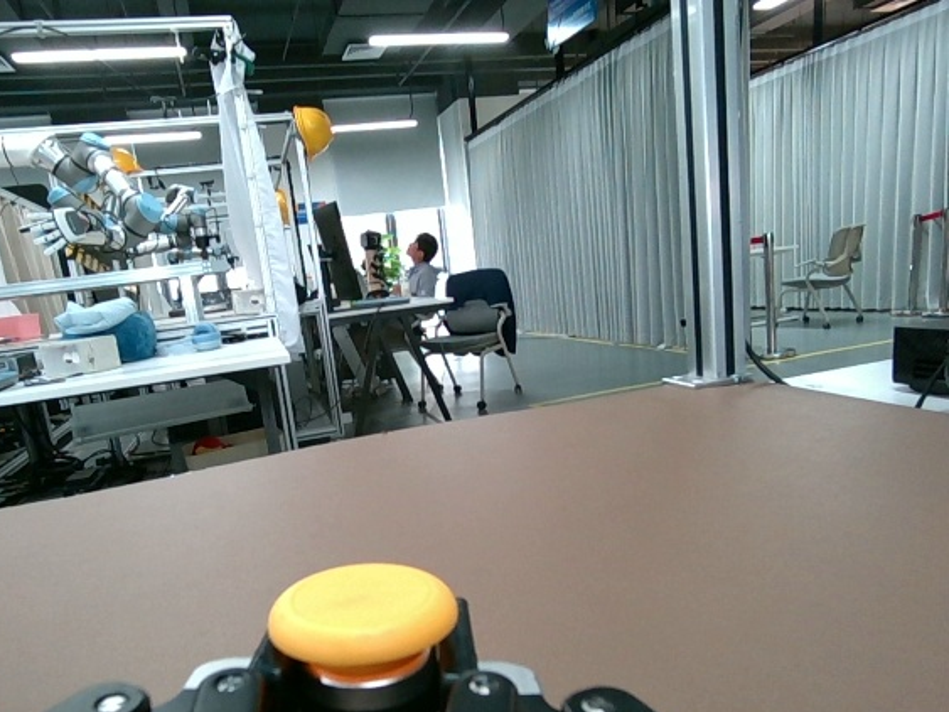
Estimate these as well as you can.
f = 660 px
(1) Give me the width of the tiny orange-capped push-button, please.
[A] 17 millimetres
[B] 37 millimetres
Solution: B
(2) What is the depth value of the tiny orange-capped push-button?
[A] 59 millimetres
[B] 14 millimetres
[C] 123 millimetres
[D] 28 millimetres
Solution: C
